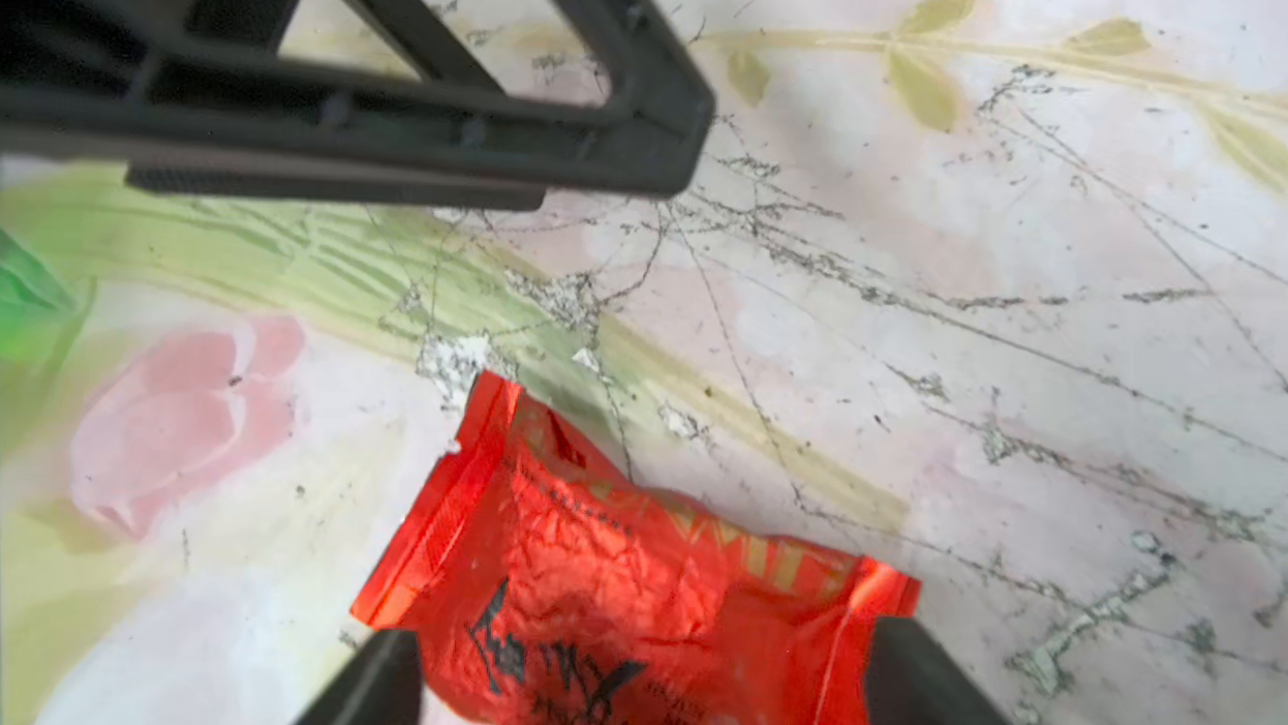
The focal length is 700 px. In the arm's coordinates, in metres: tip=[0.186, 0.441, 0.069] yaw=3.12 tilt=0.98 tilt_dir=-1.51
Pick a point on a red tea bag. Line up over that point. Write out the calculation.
Red tea bag: pixel (620, 568)
Where the gripper would land: (656, 663)
Gap right in the picture ≈ -0.005 m
Gap up in the picture ≈ 0.013 m
Picture right, in the arm's axes = (cos(yaw), sin(yaw)) = (cos(3.12), sin(3.12)) = (-1.000, 0.022)
Picture up, in the arm's axes = (-sin(yaw), cos(yaw)) = (-0.022, -1.000)
Move = gap right * picture right + gap up * picture up = -0.005 * (-1.000, 0.022) + 0.013 * (-0.022, -1.000) = (0.005, -0.013) m
Target = tip + move = (0.186, 0.441) + (0.005, -0.013) = (0.191, 0.428) m
Length of the move = sqrt(0.005^2 + (-0.013)^2) = 0.014 m
Lined up to begin with (within 0.02 m)? 0.014 < 0.02, so yes
